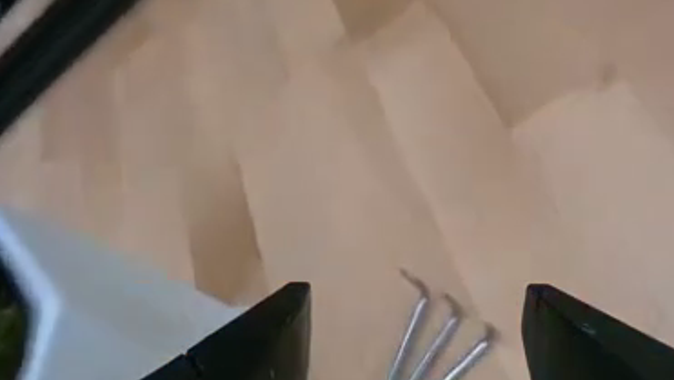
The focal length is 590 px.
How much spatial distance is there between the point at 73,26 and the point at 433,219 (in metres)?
0.40

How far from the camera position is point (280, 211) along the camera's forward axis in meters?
0.32

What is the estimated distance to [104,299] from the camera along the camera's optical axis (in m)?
0.19

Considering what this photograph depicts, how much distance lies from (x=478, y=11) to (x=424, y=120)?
6.0 centimetres

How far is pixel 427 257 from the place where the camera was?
255 mm

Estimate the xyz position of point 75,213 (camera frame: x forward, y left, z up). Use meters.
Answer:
(0.434, 0.190, -0.017)

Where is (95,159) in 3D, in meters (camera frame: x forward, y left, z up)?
(0.444, 0.179, 0.023)

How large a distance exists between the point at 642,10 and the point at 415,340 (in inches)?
6.54

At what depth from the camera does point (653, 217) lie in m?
0.21

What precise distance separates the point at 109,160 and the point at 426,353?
0.956ft

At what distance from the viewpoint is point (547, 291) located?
0.332 feet

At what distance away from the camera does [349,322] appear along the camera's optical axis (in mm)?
266

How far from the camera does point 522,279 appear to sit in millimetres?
228

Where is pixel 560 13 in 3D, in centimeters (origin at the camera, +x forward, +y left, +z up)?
(25.9, -10.0, 7.8)

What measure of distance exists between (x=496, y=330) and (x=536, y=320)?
0.450 ft

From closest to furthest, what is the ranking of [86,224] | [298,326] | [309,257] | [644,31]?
[298,326], [644,31], [309,257], [86,224]

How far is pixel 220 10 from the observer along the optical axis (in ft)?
1.36

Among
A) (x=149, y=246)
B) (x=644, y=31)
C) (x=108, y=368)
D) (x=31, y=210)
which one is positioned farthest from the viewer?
(x=31, y=210)

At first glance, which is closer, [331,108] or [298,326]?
[298,326]

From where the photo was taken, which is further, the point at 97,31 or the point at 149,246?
the point at 97,31

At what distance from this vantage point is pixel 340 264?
281 millimetres

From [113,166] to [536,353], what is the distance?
15.10 inches

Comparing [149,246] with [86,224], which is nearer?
[149,246]
